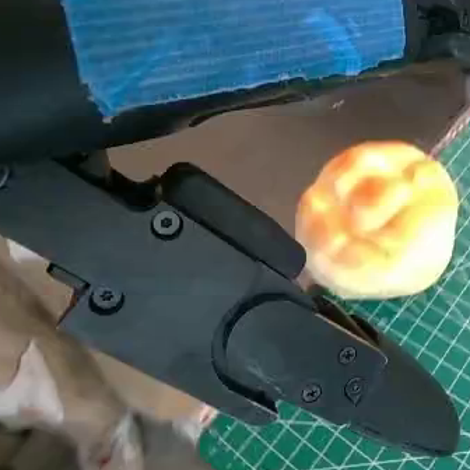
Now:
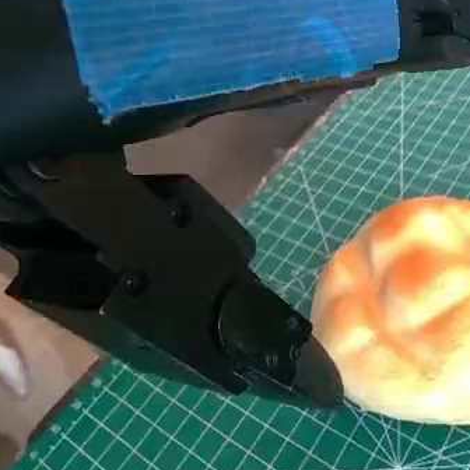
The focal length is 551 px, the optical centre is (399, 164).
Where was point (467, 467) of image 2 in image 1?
out of view
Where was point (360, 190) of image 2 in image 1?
out of view
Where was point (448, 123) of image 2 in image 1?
out of view
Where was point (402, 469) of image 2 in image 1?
out of view
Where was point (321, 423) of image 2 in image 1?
out of view
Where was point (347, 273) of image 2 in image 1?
moved
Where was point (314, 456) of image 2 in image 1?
out of view
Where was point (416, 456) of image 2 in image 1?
out of view
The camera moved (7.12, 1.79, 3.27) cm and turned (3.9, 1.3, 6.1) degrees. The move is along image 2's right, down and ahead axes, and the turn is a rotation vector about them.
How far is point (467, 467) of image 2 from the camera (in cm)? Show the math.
Same point in image 1: out of view, so can't triangulate
Depth by eye ≈ 16.9 cm
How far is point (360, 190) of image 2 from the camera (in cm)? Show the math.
Same point in image 1: out of view, so can't triangulate
Depth by eye ≈ 26.1 cm
